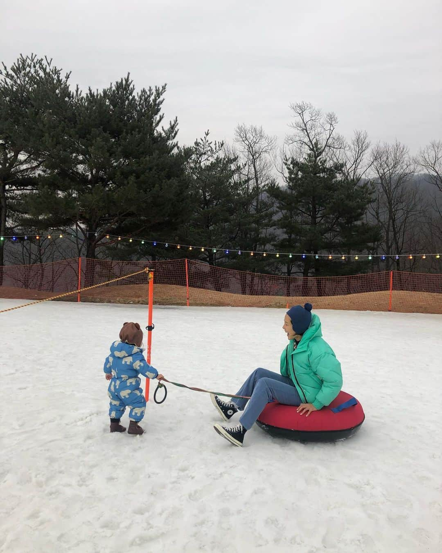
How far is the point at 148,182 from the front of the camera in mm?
15938

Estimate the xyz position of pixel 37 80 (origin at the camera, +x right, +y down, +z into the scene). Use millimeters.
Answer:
(-7695, -8192, 16766)

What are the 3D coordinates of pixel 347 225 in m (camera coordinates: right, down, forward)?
(7.16, -2.87, 22.67)

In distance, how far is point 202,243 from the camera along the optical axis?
21.3m

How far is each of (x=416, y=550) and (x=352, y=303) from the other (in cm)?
1372

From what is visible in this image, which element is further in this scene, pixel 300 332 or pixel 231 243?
pixel 231 243

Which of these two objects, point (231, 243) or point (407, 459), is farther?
point (231, 243)

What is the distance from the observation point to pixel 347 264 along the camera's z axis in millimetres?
22109

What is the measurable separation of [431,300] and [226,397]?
13462 millimetres

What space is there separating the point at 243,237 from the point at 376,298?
36.5ft

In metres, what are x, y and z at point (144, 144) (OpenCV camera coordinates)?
(-3.11, -5.38, 16.31)

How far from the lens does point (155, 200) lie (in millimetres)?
16156

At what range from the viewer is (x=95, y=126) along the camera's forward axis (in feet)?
52.5

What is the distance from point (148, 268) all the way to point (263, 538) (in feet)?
9.37

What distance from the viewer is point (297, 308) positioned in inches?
136

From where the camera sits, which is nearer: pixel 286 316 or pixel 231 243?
pixel 286 316

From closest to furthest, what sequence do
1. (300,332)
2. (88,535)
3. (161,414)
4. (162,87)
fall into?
(88,535) → (300,332) → (161,414) → (162,87)

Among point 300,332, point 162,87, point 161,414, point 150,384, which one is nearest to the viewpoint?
point 300,332

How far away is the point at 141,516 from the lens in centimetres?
242

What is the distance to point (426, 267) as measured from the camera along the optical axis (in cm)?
3097

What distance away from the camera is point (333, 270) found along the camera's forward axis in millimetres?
21781

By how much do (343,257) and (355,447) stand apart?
2098 cm

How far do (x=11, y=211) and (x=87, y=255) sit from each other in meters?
4.86
